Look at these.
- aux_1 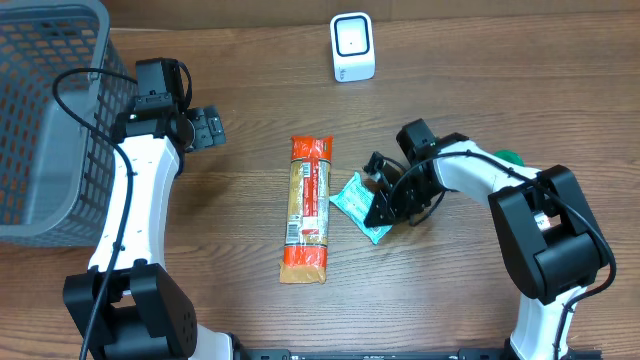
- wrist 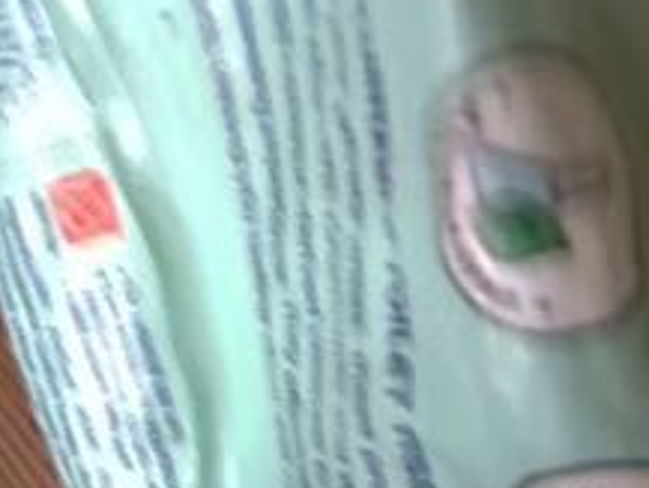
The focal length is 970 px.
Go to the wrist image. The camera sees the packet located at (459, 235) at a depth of 58 mm.
